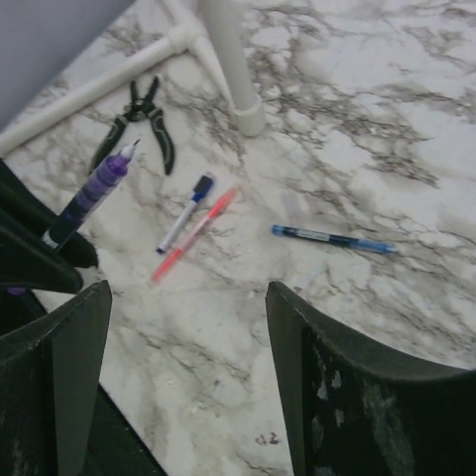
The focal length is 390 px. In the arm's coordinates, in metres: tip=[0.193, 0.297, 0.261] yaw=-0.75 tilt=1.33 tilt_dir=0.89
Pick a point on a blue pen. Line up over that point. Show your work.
Blue pen: at (336, 240)
Going straight down, the gripper lands at: (275, 370)
Error right in the picture ≈ 0.073 m
Error up in the picture ≈ 0.117 m
Picture right, in the arm's axes = (cos(yaw), sin(yaw)) = (cos(-0.75), sin(-0.75)) = (0.732, -0.682)
Picture up, in the arm's axes = (-sin(yaw), cos(yaw)) = (0.682, 0.732)
Move = error right × picture right + error up × picture up = 0.073 × (0.732, -0.682) + 0.117 × (0.682, 0.732) = (0.133, 0.036) m
New position = tip + move = (0.193, 0.297) + (0.133, 0.036) = (0.326, 0.333) m
Length of the move = √(0.133² + 0.036²) = 0.138 m
Lined up before moving (within 0.02 m)? 0.138 ≥ 0.02, so no
